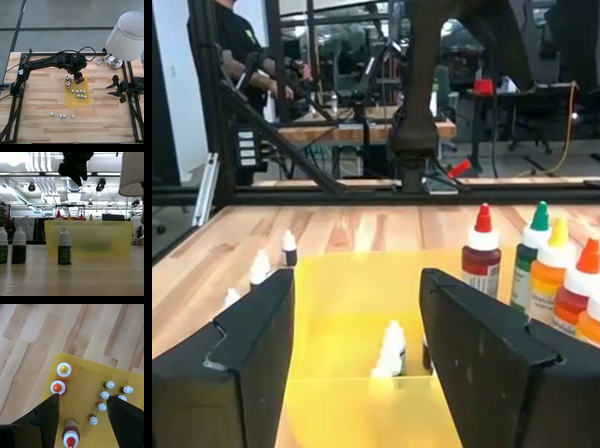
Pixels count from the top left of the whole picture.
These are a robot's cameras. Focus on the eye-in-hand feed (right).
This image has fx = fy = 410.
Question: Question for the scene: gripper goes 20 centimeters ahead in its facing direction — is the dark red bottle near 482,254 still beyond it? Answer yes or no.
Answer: Yes.

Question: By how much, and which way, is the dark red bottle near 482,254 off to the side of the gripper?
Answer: Right 13.0 centimeters.

